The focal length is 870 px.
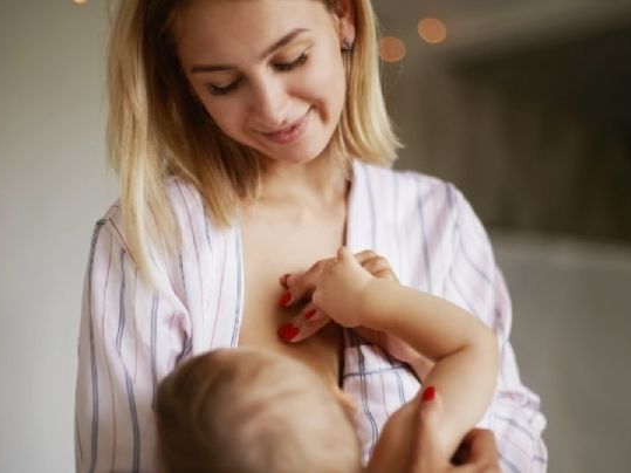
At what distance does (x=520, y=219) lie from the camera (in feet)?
7.73

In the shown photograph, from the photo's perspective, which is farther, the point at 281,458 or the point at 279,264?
the point at 279,264

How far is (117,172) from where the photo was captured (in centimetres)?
89

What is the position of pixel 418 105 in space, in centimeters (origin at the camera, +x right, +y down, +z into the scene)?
(28, -35, 236)

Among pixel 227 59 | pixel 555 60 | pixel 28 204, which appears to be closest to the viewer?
pixel 227 59

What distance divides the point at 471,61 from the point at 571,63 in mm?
301

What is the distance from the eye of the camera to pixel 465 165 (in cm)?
240

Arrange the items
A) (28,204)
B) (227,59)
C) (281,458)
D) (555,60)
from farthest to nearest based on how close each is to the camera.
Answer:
(555,60) > (28,204) > (227,59) > (281,458)

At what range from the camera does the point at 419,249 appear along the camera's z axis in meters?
1.07

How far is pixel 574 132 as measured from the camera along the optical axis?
224cm

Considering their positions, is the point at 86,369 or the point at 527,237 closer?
the point at 86,369

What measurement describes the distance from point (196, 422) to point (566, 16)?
1.59 metres

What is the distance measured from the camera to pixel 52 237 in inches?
39.1

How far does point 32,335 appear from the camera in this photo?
97 cm

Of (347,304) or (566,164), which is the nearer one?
(347,304)

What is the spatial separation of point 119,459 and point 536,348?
57.3 inches

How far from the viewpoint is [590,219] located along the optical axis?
2.24 metres

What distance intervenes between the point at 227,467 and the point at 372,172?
0.51 meters

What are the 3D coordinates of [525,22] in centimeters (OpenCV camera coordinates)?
(50, -51, 207)

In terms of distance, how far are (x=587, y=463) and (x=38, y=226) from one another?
1.40 meters

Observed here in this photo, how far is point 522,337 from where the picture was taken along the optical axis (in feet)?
7.03

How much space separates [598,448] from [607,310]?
308 mm

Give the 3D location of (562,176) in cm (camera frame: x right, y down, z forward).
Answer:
(66, -16, 230)
